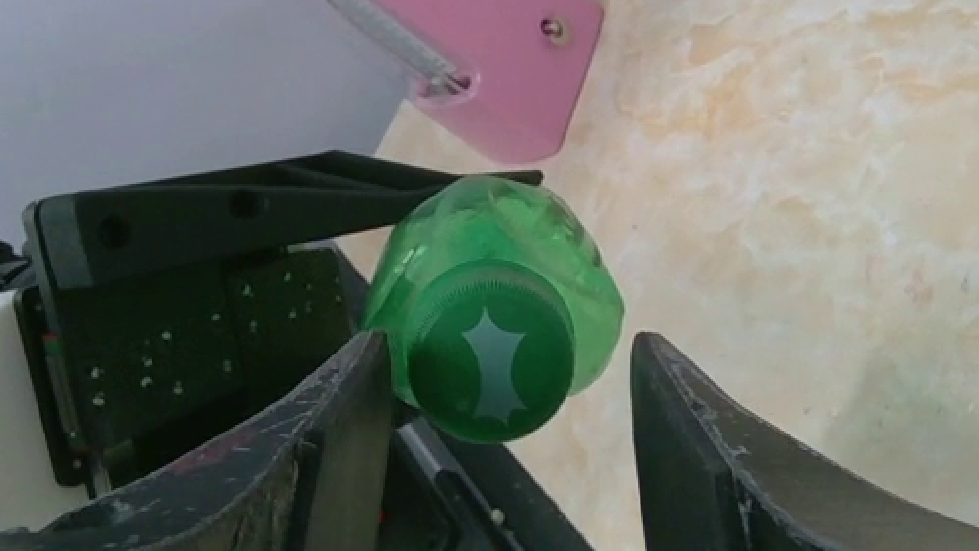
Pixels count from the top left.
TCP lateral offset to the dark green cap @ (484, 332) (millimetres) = left by 5
